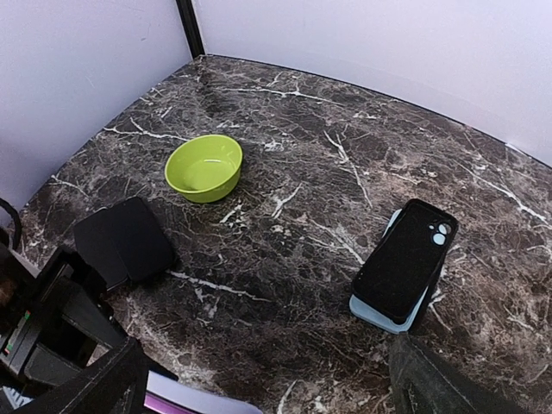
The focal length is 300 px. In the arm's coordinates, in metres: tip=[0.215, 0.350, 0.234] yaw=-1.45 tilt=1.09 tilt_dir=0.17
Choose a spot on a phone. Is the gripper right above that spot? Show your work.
Phone: pixel (403, 265)
Spot straight below the gripper: (289, 385)
Error right in the image ≈ 0.134 m
Error up in the image ≈ 0.118 m
Image right, in the arm's axes = (cos(yaw), sin(yaw)) = (cos(-1.45), sin(-1.45)) = (0.121, -0.993)
Image up, in the arm's axes = (-sin(yaw), cos(yaw)) = (0.993, 0.121)
Move = error right · image right + error up · image up = 0.134 · (0.121, -0.993) + 0.118 · (0.993, 0.121) = (0.133, -0.119) m
New position = tip + move = (0.215, 0.350) + (0.133, -0.119) = (0.348, 0.231) m
Distance to move = √(0.133² + (-0.119)²) = 0.178 m
Lined up (within 0.02 m)? 0.178 ≥ 0.02, so no
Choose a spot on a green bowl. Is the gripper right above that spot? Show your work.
Green bowl: pixel (202, 170)
Spot straight below the gripper: (289, 385)
Error right in the image ≈ -0.123 m
Error up in the image ≈ 0.299 m
Image right, in the arm's axes = (cos(yaw), sin(yaw)) = (cos(-1.45), sin(-1.45)) = (0.121, -0.993)
Image up, in the arm's axes = (-sin(yaw), cos(yaw)) = (0.993, 0.121)
Move = error right · image right + error up · image up = -0.123 · (0.121, -0.993) + 0.299 · (0.993, 0.121) = (0.282, 0.158) m
New position = tip + move = (0.215, 0.350) + (0.282, 0.158) = (0.497, 0.508) m
Distance to move = √(0.282² + 0.158²) = 0.323 m
Lined up (within 0.02 m)? 0.323 ≥ 0.02, so no
